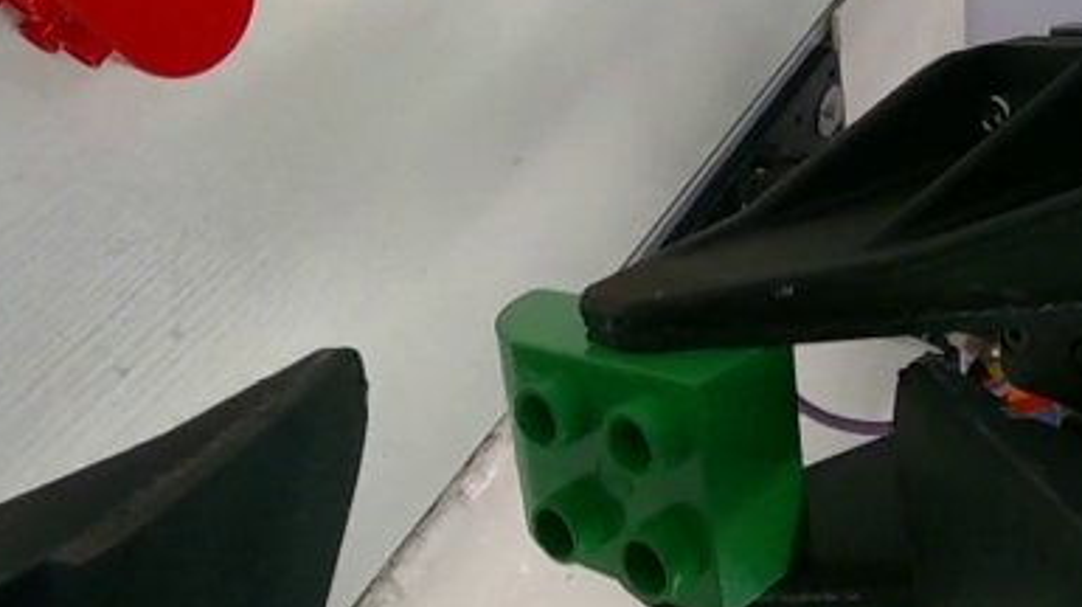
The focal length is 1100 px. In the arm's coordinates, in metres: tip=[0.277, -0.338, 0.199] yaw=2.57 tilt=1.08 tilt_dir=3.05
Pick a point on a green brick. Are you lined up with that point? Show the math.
Green brick: pixel (653, 456)
Where the gripper would land if it went straight down: (623, 375)
Offset right in the image ~ -0.016 m (as if seen from straight overhead; perspective puts the point's pixel right of the landing spot)
Offset up in the image ~ 0.002 m
Image right, in the arm's axes = (cos(yaw), sin(yaw)) = (cos(2.57), sin(2.57)) = (-0.841, 0.541)
Image up, in the arm's axes = (-sin(yaw), cos(yaw)) = (-0.541, -0.841)
Move = offset right * image right + offset up * image up = -0.016 * (-0.841, 0.541) + 0.002 * (-0.541, -0.841) = (0.012, -0.010) m
Goal = tip + move = (0.277, -0.338) + (0.012, -0.010) = (0.289, -0.348) m
Length of the move = sqrt(0.012**2 + (-0.010)**2) = 0.016 m
Lined up (within 0.02 m)? 0.016 < 0.02, so yes
